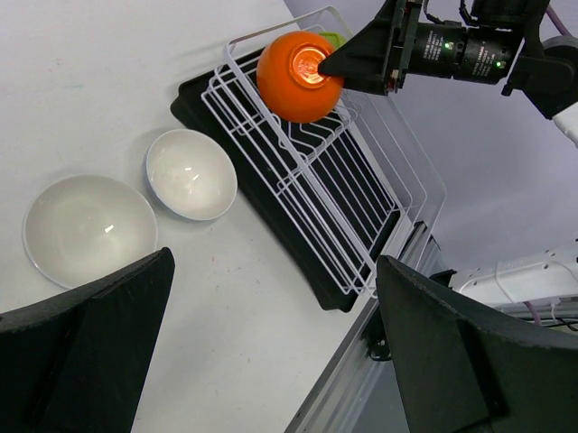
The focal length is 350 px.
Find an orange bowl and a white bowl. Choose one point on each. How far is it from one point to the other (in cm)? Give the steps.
Orange bowl: at (300, 95), depth ≈ 42.6 cm
White bowl: at (91, 225), depth ≈ 36.8 cm
Offset in the image plane ≈ 27.0 cm
Depth offset = 42.6 - 36.8 = 5.8 cm
Distance = √(offset in the image plane² + depth offset²) = √(27.0² + 5.8²) = 27.6 cm
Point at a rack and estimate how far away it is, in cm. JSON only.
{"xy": [352, 178], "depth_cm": 65.2}
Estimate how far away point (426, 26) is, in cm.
38.4
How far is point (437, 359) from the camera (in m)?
0.088
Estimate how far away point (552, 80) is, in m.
0.352
